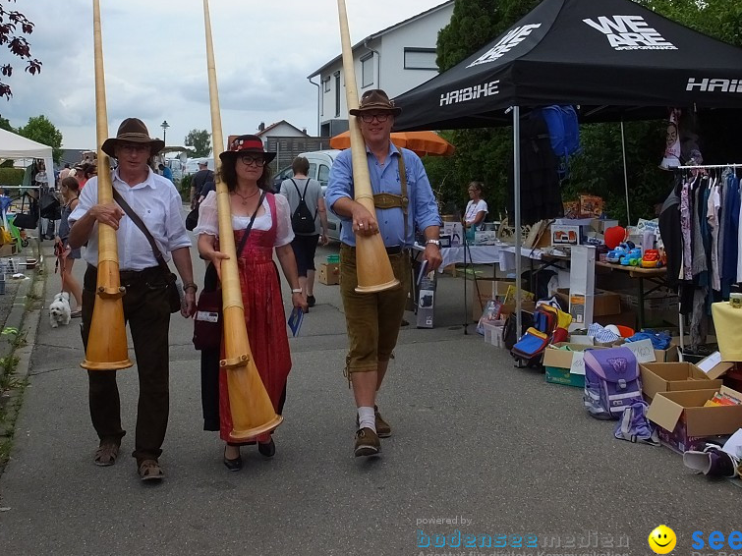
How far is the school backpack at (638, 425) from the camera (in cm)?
514.5
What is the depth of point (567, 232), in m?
8.406
